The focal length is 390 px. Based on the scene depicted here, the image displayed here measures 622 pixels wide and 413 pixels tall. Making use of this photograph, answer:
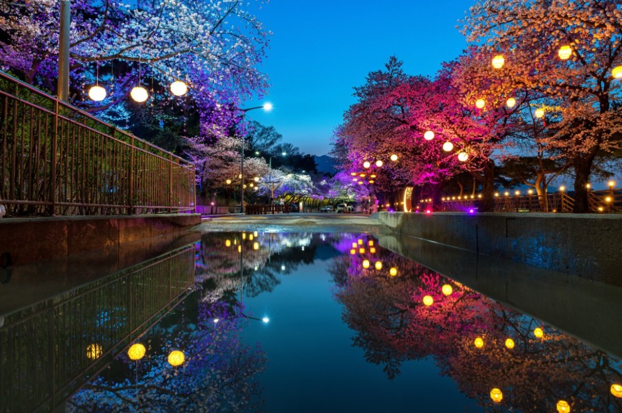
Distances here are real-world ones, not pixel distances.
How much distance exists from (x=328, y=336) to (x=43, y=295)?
3.16 m

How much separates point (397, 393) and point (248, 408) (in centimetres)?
84

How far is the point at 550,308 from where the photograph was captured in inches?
159

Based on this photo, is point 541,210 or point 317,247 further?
point 541,210

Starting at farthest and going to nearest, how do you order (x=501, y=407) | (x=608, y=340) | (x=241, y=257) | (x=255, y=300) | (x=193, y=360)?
(x=241, y=257) → (x=255, y=300) → (x=608, y=340) → (x=193, y=360) → (x=501, y=407)

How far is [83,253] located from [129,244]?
212 cm

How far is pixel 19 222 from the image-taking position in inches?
219

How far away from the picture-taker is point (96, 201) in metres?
8.90

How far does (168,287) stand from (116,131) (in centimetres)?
685

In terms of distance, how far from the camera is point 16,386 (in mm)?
2172

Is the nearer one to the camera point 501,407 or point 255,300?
point 501,407

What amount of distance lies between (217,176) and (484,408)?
4422 cm

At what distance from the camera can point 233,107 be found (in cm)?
1880

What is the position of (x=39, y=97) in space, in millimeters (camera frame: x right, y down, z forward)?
(-5676, -2266, 8141)

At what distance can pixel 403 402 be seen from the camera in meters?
2.12

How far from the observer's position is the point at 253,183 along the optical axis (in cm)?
5384

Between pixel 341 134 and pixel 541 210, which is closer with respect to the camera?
pixel 541 210

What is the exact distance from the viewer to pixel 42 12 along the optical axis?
46.8 ft

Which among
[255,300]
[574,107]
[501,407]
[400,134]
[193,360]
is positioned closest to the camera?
[501,407]

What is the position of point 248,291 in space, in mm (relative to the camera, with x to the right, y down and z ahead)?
(-797, 1074, 4941)

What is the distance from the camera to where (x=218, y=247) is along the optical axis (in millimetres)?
10102

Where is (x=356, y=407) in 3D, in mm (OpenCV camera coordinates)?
(237, 1050, 2035)

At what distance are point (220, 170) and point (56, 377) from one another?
42.8 metres
